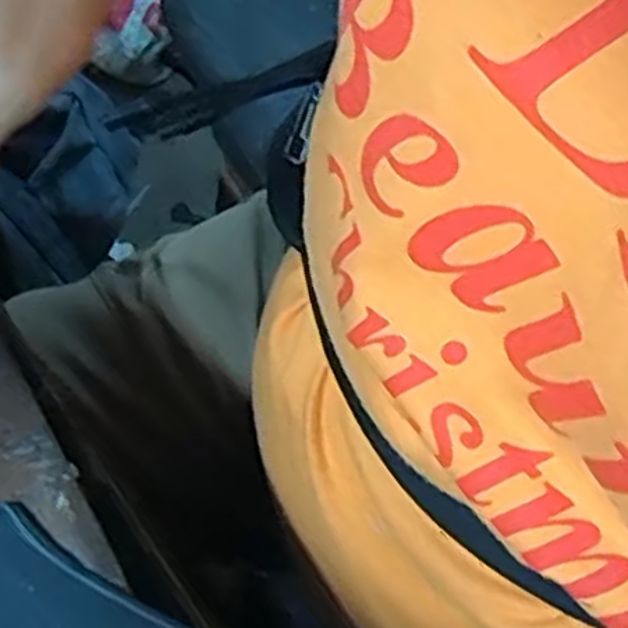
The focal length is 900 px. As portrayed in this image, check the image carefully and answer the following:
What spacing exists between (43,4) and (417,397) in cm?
15.0

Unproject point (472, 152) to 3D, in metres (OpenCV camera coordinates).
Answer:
(0.035, -0.036, 0.203)

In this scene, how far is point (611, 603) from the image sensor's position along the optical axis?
21.4cm

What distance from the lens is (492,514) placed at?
226 mm

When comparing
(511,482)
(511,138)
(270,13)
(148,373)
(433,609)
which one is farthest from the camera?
(270,13)

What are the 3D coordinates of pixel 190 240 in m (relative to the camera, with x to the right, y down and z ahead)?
(-0.063, -0.036, 0.461)

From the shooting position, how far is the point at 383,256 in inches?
9.02

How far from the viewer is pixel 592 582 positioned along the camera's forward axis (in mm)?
215

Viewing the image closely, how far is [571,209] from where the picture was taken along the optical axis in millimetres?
191

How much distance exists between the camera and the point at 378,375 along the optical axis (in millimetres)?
238

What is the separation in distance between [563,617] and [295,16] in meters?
0.551

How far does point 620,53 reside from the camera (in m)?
0.176

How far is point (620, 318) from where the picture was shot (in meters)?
0.179

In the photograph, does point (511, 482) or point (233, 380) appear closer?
point (511, 482)

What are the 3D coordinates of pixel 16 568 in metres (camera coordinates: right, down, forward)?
(-0.087, 0.075, 0.257)

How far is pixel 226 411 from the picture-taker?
0.403 meters

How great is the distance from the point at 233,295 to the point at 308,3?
359 mm

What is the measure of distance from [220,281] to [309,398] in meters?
0.122

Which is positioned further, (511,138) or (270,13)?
(270,13)

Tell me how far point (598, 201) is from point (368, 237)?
0.063m

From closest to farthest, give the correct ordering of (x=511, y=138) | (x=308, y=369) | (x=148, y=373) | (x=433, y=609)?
1. (x=511, y=138)
2. (x=433, y=609)
3. (x=308, y=369)
4. (x=148, y=373)

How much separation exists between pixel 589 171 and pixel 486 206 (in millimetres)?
28

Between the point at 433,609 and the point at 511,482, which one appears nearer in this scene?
the point at 511,482
